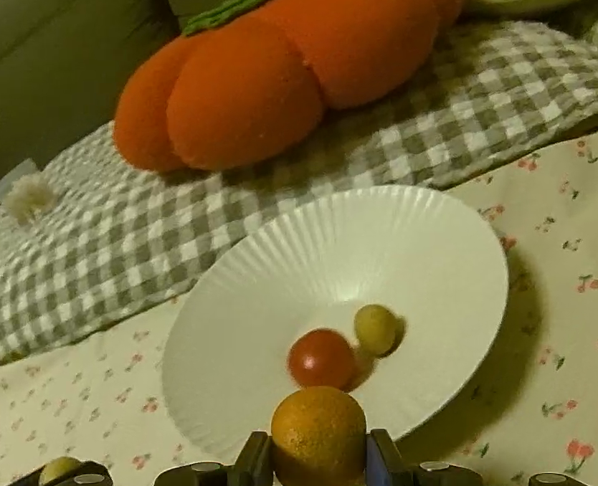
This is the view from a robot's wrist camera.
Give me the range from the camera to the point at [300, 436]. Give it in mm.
Roughly 125 mm.

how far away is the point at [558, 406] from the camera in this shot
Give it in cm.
Roughly 21.7 cm.

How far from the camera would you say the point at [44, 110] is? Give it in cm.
Roughly 92.7 cm.

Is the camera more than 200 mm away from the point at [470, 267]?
Yes.

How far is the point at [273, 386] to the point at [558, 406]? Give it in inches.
Roughly 6.3 in.

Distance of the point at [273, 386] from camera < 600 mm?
Yes.

